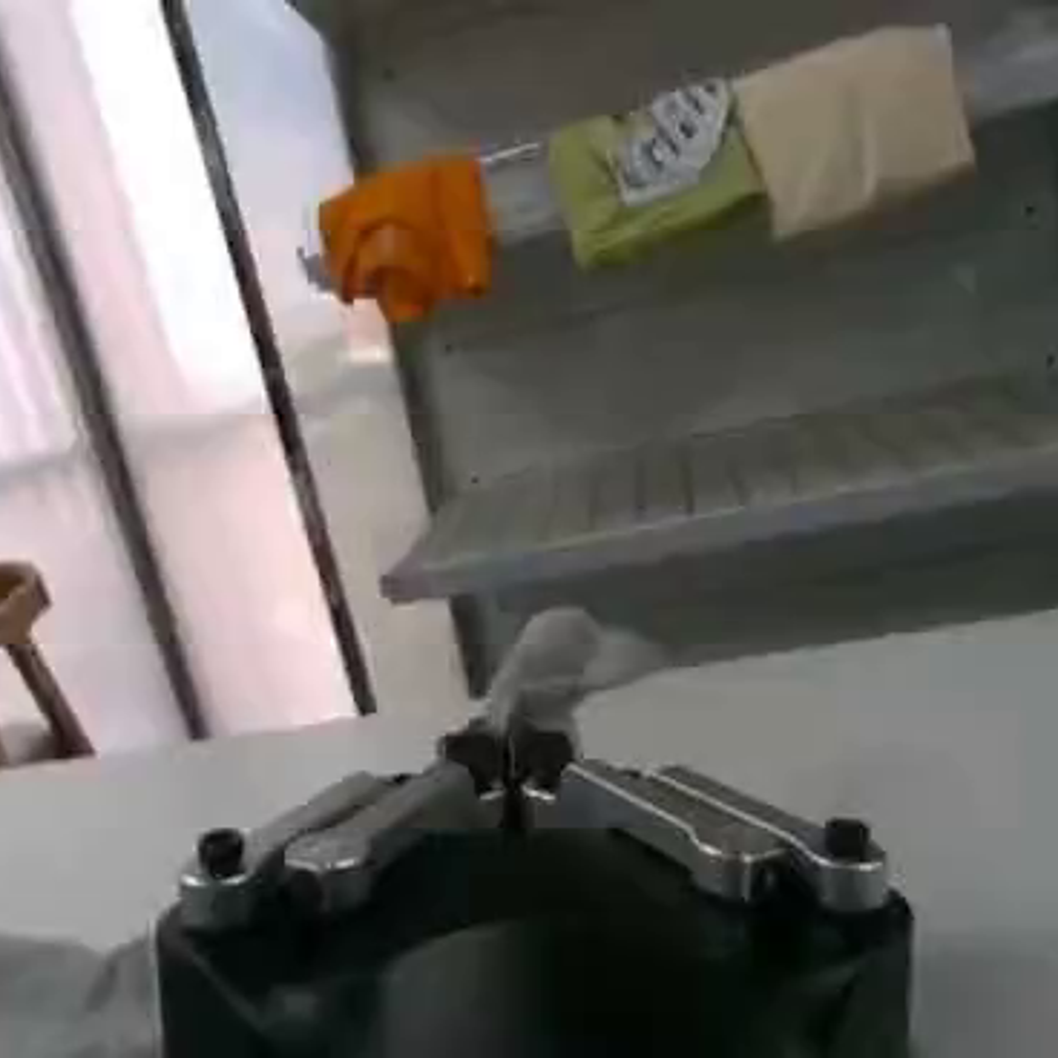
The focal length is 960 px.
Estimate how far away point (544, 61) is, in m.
1.311
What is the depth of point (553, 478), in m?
1.346
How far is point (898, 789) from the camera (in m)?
0.356
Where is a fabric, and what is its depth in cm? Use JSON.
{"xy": [849, 110], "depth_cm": 89.6}
